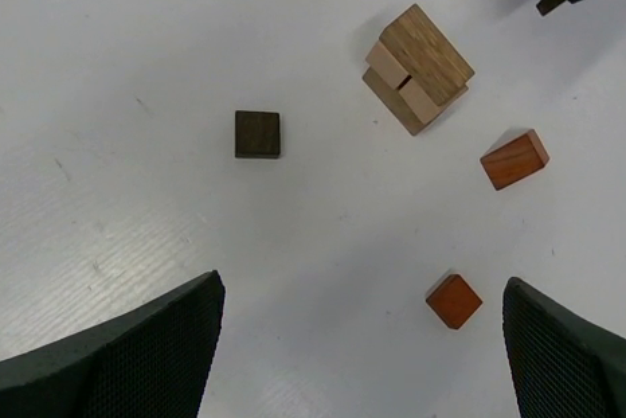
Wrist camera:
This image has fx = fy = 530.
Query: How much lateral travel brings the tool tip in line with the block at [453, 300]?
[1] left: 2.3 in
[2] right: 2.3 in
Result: 2
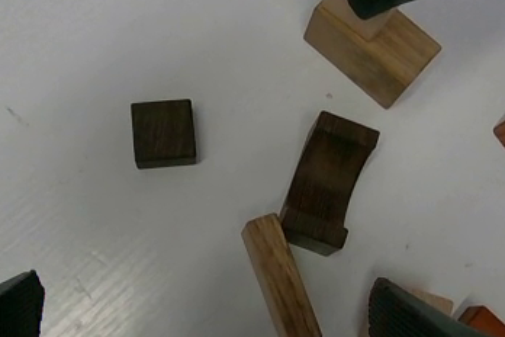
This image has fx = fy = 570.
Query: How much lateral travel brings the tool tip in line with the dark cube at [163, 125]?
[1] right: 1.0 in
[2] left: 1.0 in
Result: 2
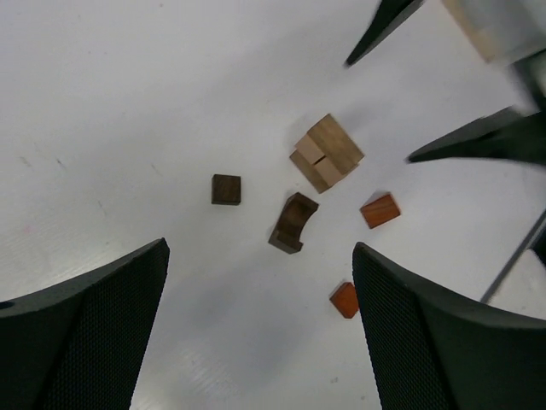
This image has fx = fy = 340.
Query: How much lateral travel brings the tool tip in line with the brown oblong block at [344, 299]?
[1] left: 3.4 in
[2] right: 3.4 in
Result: 2
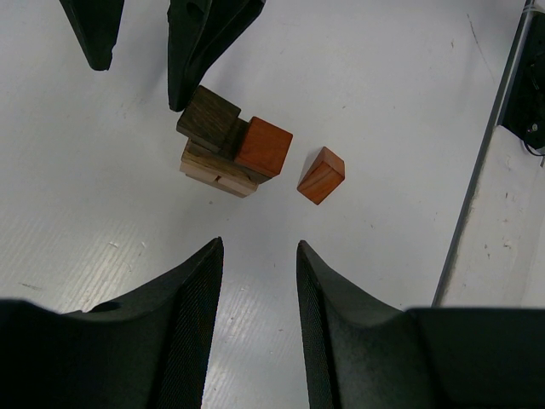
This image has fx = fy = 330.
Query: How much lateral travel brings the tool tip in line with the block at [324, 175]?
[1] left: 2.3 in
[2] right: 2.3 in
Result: 2
